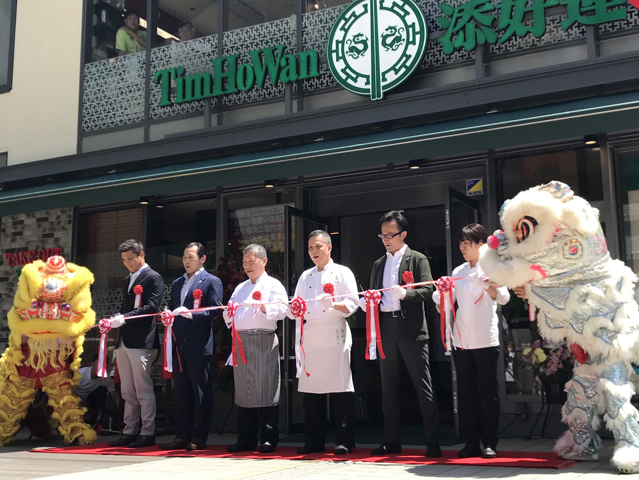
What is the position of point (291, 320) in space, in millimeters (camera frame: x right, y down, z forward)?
(-306, 880, 8478)

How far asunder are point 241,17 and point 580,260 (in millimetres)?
5932

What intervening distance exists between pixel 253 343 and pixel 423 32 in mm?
3730

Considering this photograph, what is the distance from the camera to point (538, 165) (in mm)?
7523

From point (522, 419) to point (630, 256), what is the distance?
1808 millimetres

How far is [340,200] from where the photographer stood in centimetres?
887

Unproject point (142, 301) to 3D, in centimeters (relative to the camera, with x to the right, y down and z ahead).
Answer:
(-174, 60, 759)

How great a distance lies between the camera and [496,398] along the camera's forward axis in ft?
18.9

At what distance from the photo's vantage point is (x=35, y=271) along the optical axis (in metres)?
7.41

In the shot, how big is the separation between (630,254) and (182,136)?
5.32m

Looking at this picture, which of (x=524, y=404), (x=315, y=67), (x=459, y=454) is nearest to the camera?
(x=459, y=454)

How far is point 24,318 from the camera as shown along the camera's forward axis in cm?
735

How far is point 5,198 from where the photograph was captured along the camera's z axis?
9477 mm

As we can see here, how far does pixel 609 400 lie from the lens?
4.91 metres

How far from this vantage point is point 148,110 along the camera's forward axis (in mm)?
9918

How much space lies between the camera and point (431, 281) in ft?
19.5

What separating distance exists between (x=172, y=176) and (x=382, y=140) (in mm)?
2463

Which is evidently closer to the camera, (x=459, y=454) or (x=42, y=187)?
(x=459, y=454)

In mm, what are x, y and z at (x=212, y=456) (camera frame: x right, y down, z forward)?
(-920, 1852, 6636)

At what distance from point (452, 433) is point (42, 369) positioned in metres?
4.09

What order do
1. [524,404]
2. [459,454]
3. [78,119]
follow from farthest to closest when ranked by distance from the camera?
[78,119] → [524,404] → [459,454]

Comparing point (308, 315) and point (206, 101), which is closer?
point (308, 315)
